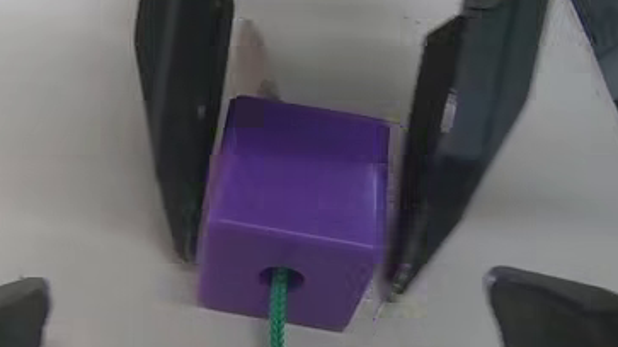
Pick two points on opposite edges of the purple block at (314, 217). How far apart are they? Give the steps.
Actual size ≈ 2.8 cm
Opposite edges: (208, 199), (387, 230)
Size in the image = √((387 - 208)² + (230 - 199)²) = 182 px
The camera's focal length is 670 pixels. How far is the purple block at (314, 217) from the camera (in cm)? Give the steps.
Distance from the camera = focal length × actual size / size in the image = 670 × 2.8 / 182 = 10.3 cm
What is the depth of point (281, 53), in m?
0.161
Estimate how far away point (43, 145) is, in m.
0.144
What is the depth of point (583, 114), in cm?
16.2
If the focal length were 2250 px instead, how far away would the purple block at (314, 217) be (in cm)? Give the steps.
Distance from the camera = focal length × actual size / size in the image = 2250 × 2.8 / 182 = 34.6 cm
